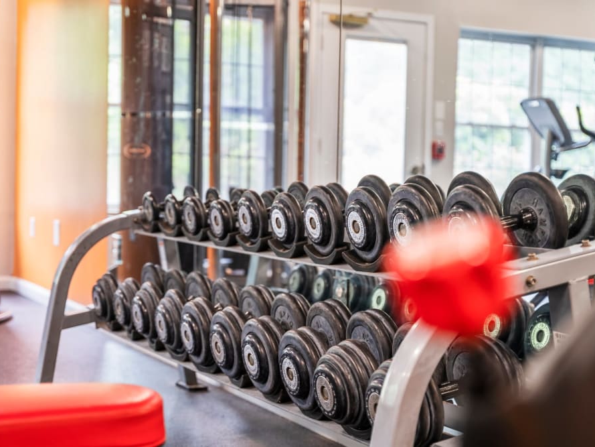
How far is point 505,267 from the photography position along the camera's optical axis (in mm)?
1449

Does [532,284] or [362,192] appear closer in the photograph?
[532,284]

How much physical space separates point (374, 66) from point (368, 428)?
5.99ft

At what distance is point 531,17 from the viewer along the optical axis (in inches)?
116

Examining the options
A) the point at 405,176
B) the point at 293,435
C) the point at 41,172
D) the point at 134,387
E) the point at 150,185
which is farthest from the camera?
the point at 41,172

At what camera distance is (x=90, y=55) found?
489cm

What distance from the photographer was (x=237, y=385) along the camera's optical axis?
2450mm

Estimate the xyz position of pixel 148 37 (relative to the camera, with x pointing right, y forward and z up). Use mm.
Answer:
(-880, 4280, 1098)

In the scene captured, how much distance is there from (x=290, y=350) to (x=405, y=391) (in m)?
0.77

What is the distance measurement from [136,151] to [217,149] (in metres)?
0.58

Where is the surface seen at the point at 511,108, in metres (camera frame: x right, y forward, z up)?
(0.92, 3.08, 0.49)

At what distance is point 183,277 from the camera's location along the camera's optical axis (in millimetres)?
3049

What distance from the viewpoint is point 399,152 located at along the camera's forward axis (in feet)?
10.7

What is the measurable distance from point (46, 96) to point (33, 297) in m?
1.56

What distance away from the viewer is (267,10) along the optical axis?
4065 millimetres

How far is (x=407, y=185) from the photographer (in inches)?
70.3

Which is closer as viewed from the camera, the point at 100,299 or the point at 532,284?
the point at 532,284

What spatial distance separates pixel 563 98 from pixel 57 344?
2377mm

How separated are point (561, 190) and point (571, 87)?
1.10 m

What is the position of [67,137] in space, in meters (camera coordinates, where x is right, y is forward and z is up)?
(-1.66, 5.21, 0.62)

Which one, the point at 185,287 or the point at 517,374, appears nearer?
the point at 517,374

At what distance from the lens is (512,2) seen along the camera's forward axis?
296cm

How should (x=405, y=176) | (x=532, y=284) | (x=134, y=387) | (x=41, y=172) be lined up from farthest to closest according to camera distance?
(x=41, y=172)
(x=405, y=176)
(x=134, y=387)
(x=532, y=284)
